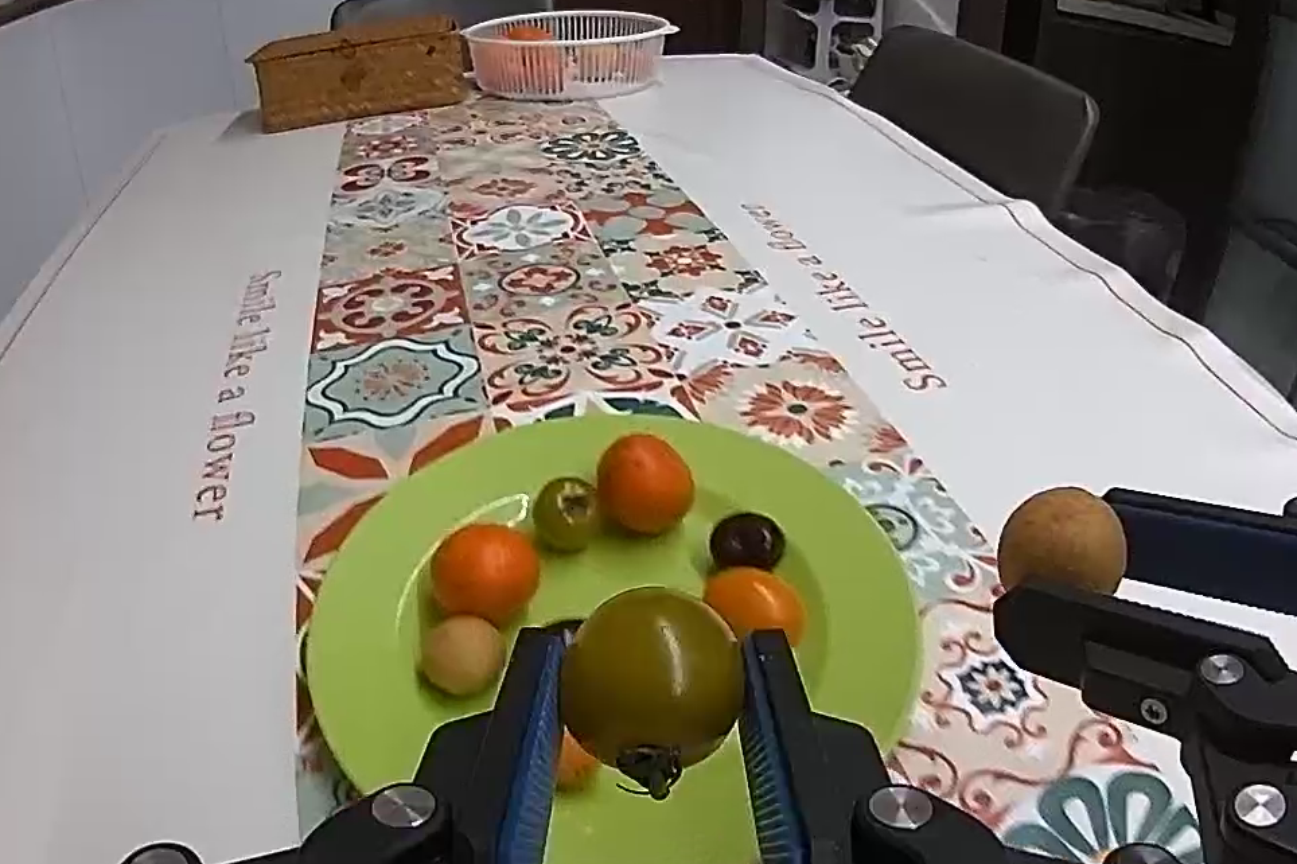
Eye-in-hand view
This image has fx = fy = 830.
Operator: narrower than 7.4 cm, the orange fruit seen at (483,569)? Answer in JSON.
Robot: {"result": true}
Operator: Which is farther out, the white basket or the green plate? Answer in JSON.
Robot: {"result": "white basket"}
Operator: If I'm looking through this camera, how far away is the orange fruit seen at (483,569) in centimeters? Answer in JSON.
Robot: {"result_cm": 28}
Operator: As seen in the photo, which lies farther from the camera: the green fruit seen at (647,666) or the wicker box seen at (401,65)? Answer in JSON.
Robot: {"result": "wicker box"}
